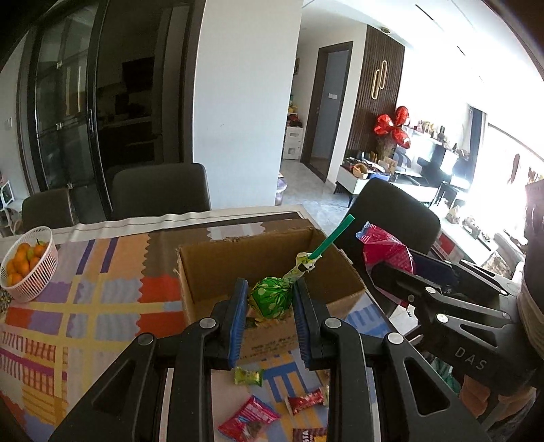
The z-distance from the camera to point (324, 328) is 7.4 cm.
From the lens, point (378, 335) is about 34.6 cm away.
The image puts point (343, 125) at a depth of 225.3 cm.
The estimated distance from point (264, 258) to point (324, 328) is 28.0 cm.
